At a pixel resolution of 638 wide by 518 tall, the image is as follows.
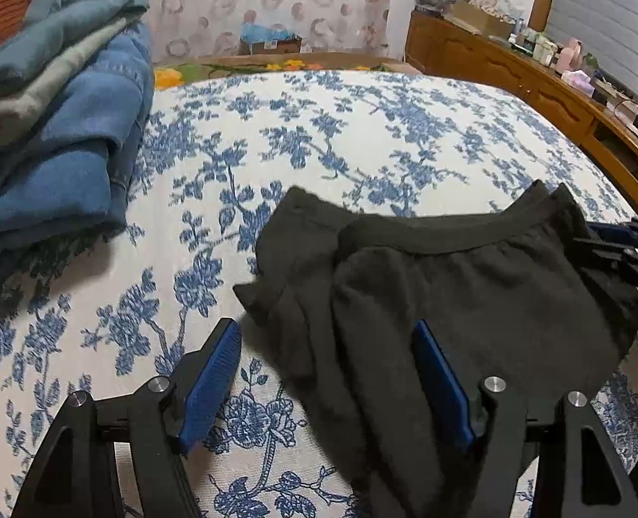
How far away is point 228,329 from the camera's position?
0.341 feet

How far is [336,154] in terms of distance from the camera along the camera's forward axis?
203 mm

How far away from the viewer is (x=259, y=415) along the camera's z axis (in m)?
0.102

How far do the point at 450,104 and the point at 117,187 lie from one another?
1.073 feet

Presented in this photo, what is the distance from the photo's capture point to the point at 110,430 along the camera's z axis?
5.8cm

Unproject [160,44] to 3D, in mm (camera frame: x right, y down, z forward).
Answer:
(-978, -1289, 1326)

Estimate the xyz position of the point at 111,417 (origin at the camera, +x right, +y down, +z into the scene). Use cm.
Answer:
(-5.7, 4.4, 6.1)

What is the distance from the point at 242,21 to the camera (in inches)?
53.74

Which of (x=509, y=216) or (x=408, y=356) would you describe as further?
(x=509, y=216)

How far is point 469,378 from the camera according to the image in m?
0.074

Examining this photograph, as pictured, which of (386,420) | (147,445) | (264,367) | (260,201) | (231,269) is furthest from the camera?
(260,201)

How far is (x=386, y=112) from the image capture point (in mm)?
252

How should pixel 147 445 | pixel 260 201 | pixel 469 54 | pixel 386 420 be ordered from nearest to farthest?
1. pixel 147 445
2. pixel 386 420
3. pixel 260 201
4. pixel 469 54

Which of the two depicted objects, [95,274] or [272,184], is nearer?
[95,274]

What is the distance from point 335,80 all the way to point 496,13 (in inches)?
67.95

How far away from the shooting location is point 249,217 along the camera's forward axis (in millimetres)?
161

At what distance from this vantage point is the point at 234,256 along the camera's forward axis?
14.4cm

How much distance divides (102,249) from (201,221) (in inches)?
2.40

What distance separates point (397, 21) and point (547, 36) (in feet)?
3.255

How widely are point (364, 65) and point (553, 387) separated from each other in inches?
51.75

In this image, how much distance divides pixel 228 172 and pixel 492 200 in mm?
181

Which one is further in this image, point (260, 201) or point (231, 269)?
point (260, 201)

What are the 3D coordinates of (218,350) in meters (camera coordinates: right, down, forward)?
(-0.033, 0.030, 0.093)
